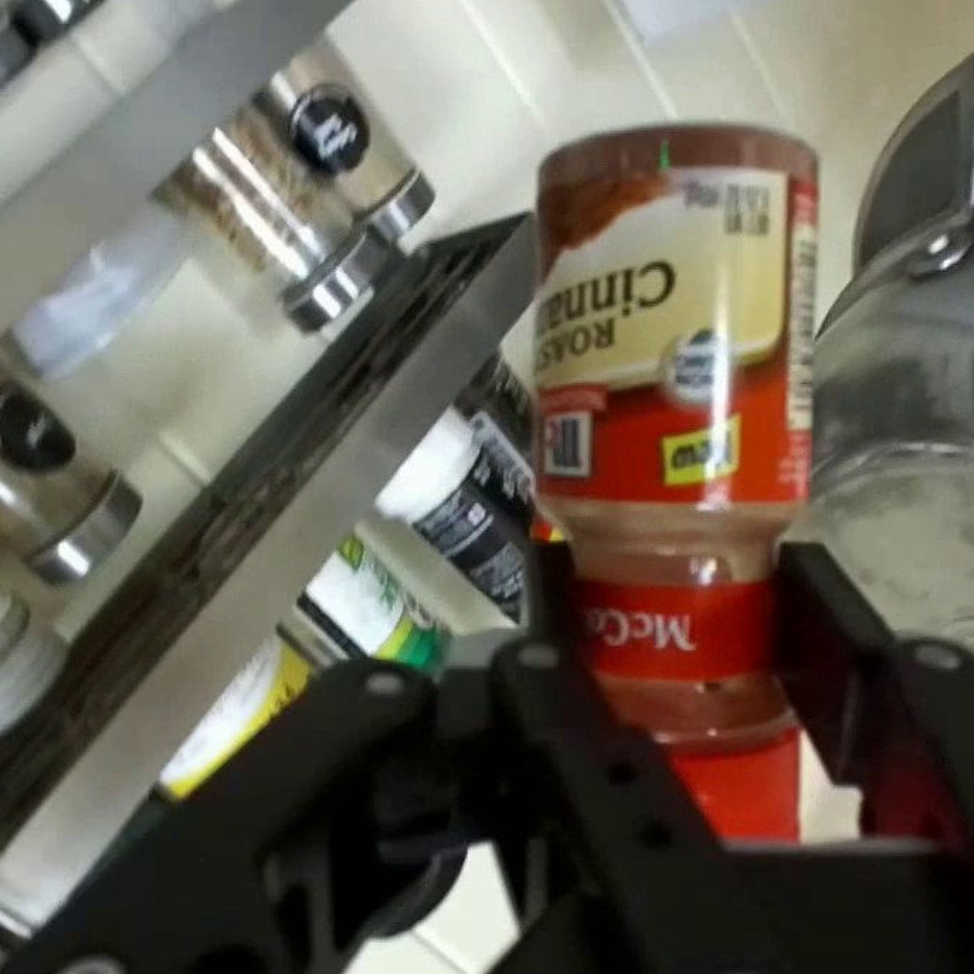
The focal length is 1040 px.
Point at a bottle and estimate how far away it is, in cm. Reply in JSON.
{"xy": [676, 207], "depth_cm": 14.3}
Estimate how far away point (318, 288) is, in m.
0.391
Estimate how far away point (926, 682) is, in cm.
12.0
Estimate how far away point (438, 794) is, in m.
0.118
